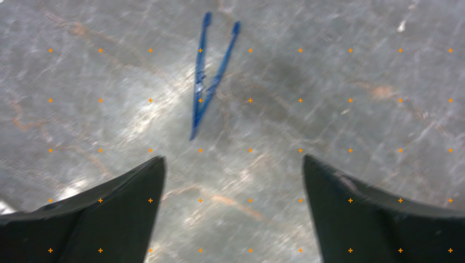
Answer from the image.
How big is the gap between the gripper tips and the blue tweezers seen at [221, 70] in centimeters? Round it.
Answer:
9
